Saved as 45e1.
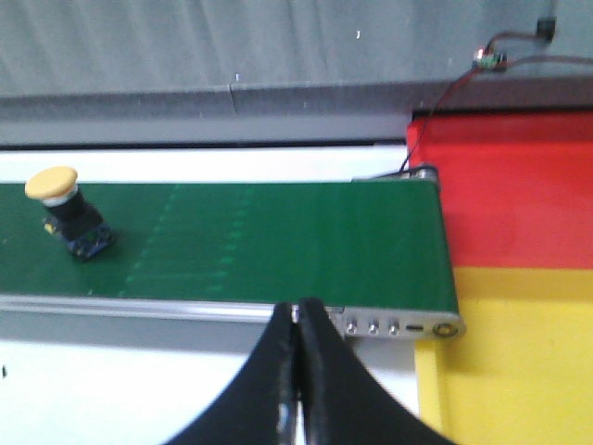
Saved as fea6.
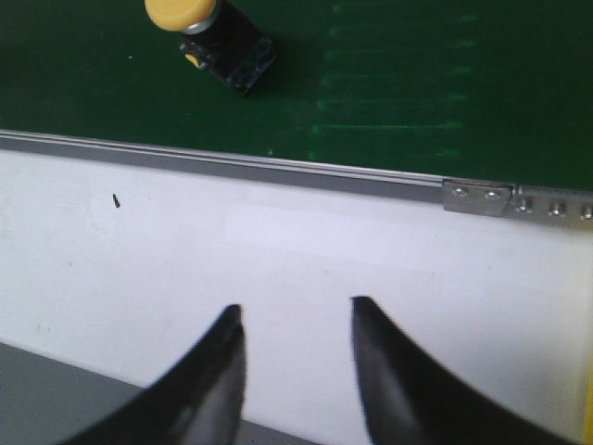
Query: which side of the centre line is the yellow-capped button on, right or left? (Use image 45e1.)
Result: Left.
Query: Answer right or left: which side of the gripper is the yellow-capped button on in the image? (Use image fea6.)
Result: Left.
